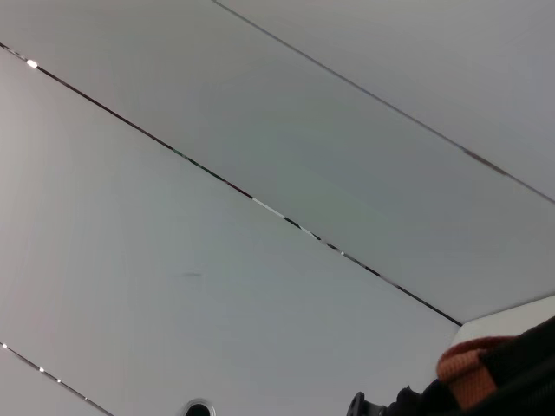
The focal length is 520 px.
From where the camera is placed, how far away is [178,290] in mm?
848

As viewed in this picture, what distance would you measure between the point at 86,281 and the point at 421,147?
566mm

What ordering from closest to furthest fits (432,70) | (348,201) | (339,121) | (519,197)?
(432,70) < (519,197) < (339,121) < (348,201)

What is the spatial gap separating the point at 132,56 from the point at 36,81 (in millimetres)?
300

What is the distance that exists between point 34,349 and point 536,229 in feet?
2.341

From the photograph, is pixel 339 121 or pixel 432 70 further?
pixel 339 121

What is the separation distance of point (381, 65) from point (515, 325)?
421 millimetres

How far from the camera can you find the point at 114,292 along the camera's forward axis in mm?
836

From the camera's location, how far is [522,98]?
17.06 inches

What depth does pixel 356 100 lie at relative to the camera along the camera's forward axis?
54.8cm

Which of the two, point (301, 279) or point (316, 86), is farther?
point (301, 279)

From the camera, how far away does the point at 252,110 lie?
678mm

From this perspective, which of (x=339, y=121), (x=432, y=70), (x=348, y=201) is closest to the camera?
(x=432, y=70)

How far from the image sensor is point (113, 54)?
2.488 feet

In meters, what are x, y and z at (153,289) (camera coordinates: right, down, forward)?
(-0.207, 0.129, 0.844)

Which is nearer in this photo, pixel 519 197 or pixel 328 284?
pixel 519 197

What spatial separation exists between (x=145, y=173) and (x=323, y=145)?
0.380 metres

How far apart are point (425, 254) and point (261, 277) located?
272 mm

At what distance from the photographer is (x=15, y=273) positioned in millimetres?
831

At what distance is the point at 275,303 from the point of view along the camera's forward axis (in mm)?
860

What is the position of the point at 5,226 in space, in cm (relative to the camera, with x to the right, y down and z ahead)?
(-44.5, 2.8, 85.1)

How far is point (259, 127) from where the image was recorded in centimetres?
70.3

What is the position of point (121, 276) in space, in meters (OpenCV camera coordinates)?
(-0.258, 0.109, 0.845)
